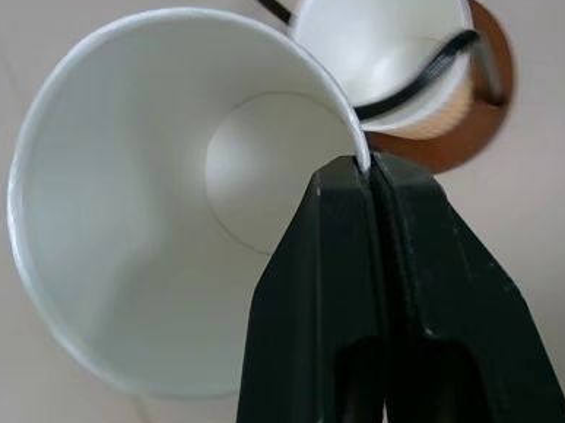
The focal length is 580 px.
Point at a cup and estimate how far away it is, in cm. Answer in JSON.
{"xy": [175, 139], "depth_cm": 14.8}
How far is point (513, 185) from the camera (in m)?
0.290
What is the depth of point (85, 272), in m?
0.110
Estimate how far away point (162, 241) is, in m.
0.142
